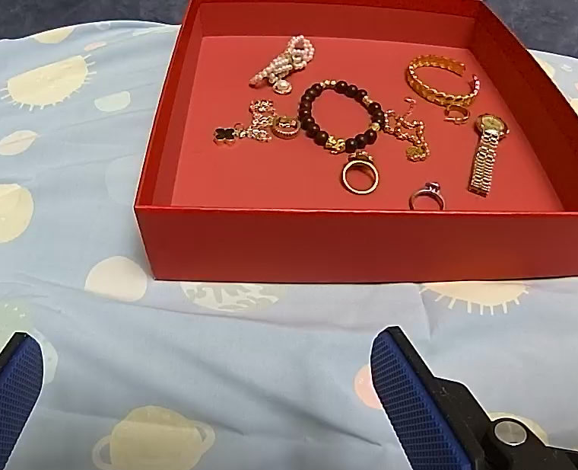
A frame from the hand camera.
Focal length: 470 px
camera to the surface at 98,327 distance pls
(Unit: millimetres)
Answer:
185 millimetres
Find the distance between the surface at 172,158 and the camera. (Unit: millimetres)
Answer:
242 millimetres
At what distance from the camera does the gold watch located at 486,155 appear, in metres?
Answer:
0.279 metres
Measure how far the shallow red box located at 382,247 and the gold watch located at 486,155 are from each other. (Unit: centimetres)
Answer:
13.2 centimetres
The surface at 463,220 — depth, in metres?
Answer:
0.185 metres
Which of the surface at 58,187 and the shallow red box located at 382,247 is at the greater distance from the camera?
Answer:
The surface at 58,187
